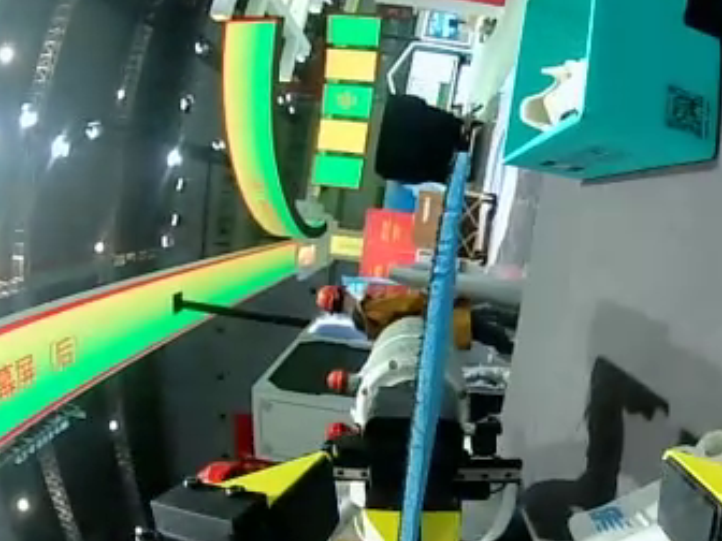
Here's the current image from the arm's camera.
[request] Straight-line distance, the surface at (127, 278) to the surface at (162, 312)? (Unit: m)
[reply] 0.80
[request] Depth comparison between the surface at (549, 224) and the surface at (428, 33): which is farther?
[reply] surface at (428, 33)
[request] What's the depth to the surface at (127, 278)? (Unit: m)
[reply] 6.06
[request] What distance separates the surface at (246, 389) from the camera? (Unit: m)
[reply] 7.58
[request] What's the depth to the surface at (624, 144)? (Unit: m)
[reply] 0.36
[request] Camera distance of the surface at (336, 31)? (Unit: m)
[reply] 7.23
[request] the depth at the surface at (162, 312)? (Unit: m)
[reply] 6.56
